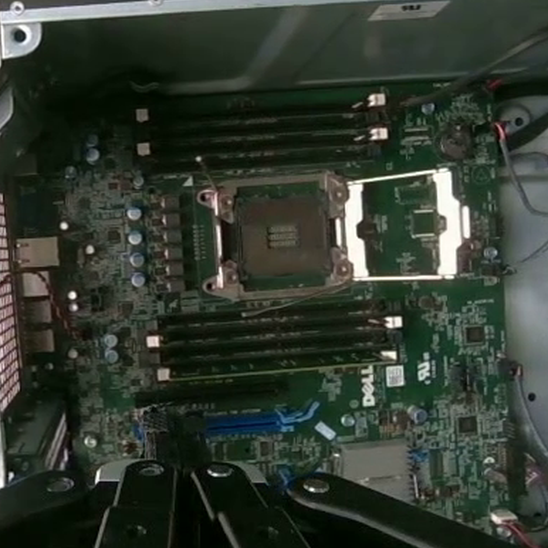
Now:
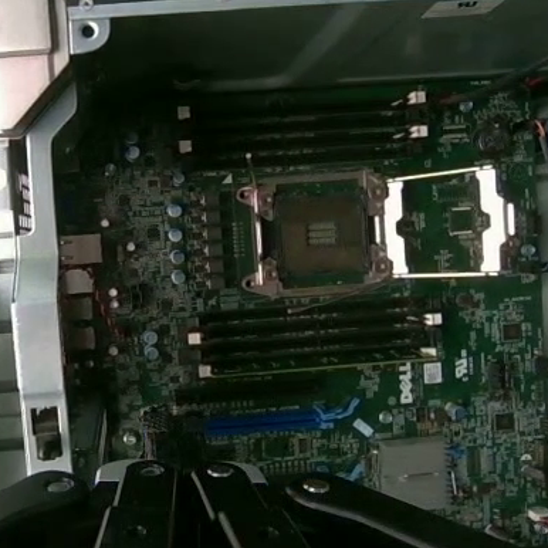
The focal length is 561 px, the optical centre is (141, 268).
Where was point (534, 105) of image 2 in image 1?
[497, 107]
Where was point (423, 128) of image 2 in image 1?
[383, 130]
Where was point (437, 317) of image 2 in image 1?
[398, 320]
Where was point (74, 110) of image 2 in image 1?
[10, 114]
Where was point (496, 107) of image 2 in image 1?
[458, 109]
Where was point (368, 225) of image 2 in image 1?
[329, 227]
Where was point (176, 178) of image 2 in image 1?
[136, 180]
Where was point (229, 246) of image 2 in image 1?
[189, 249]
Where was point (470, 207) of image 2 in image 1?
[432, 210]
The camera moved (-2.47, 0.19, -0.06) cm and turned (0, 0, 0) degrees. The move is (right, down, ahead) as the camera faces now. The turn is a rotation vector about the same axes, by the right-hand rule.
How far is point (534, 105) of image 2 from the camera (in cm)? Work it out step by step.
Match in image 1: (497, 107)
Lens distortion: too large to triangulate
Estimated depth ≈ 36.4 cm
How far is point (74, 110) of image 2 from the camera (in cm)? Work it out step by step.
Match in image 1: (10, 114)
Lens distortion: small
Corrected for the turn = (10, 114) rotated by (0, 0, 0) degrees = (10, 114)
Shift in x = 10 - 74 = -64 px
Pixels from centre = 10 - 141 = -131 px
Depth = (focal length · move right - pixels from centre · move ahead) / shift = (561 · (-2.47) - (-131) · (-0.06)) / (-64) = (-1385.67 - 7.86) / (-64) = -1393.53 / (-64) = 21.8 cm
